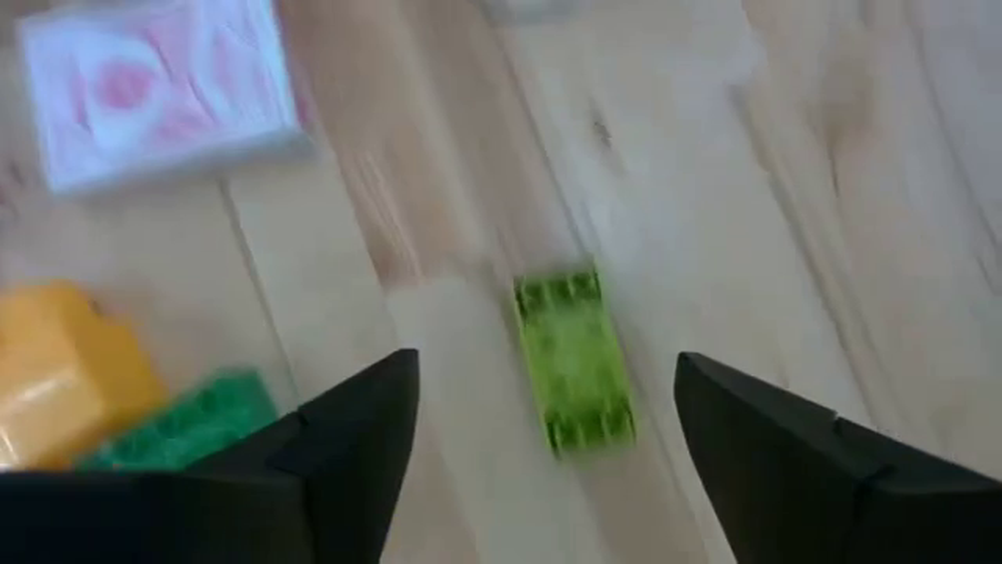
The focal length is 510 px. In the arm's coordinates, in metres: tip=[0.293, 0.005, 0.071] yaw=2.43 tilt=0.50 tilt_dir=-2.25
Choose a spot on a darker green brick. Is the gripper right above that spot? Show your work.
Darker green brick: at (180, 423)
Spot straight below the gripper: (535, 363)
Offset right in the picture ≈ -0.121 m
Offset up in the picture ≈ -0.022 m
Picture right, in the arm's axes = (cos(yaw), sin(yaw)) = (cos(2.43), sin(2.43)) = (-0.757, 0.653)
Picture up, in the arm's axes = (-sin(yaw), cos(yaw)) = (-0.653, -0.757)
Move = offset right × picture right + offset up × picture up = -0.121 × (-0.757, 0.653) + (-0.022) × (-0.653, -0.757) = (0.106, -0.062) m
Goal = tip + move = (0.293, 0.005) + (0.106, -0.062) = (0.399, -0.057) m
Distance to move = √(0.106² + (-0.062)²) = 0.123 m
Lined up (within 0.02 m)? 0.123 ≥ 0.02, so no
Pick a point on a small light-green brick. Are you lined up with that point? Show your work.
Small light-green brick: at (575, 364)
Spot straight below the gripper: (535, 363)
Offset right in the picture ≈ 0.014 m
Offset up in the picture ≈ -0.001 m
Picture right, in the arm's axes = (cos(yaw), sin(yaw)) = (cos(2.43), sin(2.43)) = (-0.757, 0.653)
Picture up, in the arm's axes = (-sin(yaw), cos(yaw)) = (-0.653, -0.757)
Move = offset right × picture right + offset up × picture up = 0.014 × (-0.757, 0.653) + (-0.001) × (-0.653, -0.757) = (-0.010, 0.010) m
Goal = tip + move = (0.293, 0.005) + (-0.010, 0.010) = (0.283, 0.015) m
Distance to move = √((-0.010)² + 0.010²) = 0.014 m
Lined up (within 0.02 m)? 0.014 < 0.02, so yes
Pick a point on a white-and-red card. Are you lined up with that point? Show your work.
White-and-red card: at (158, 85)
Spot straight below the gripper: (535, 363)
Offset right in the picture ≈ -0.139 m
Offset up in the picture ≈ 0.100 m
Picture right, in the arm's axes = (cos(yaw), sin(yaw)) = (cos(2.43), sin(2.43)) = (-0.757, 0.653)
Picture up, in the arm's axes = (-sin(yaw), cos(yaw)) = (-0.653, -0.757)
Move = offset right × picture right + offset up × picture up = -0.139 × (-0.757, 0.653) + 0.100 × (-0.653, -0.757) = (0.040, -0.166) m
Goal = tip + move = (0.293, 0.005) + (0.040, -0.166) = (0.333, -0.161) m
Distance to move = √(0.040² + (-0.166)²) = 0.171 m
Lined up (within 0.02 m)? 0.171 ≥ 0.02, so no
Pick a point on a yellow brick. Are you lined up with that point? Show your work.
Yellow brick: at (63, 368)
Spot straight below the gripper: (535, 363)
Offset right in the picture ≈ -0.154 m
Offset up in the picture ≈ -0.003 m
Picture right, in the arm's axes = (cos(yaw), sin(yaw)) = (cos(2.43), sin(2.43)) = (-0.757, 0.653)
Picture up, in the arm's axes = (-sin(yaw), cos(yaw)) = (-0.653, -0.757)
Move = offset right × picture right + offset up × picture up = -0.154 × (-0.757, 0.653) + (-0.003) × (-0.653, -0.757) = (0.119, -0.098) m
Goal = tip + move = (0.293, 0.005) + (0.119, -0.098) = (0.412, -0.093) m
Distance to move = √(0.119² + (-0.098)²) = 0.154 m
Lined up (within 0.02 m)? 0.154 ≥ 0.02, so no
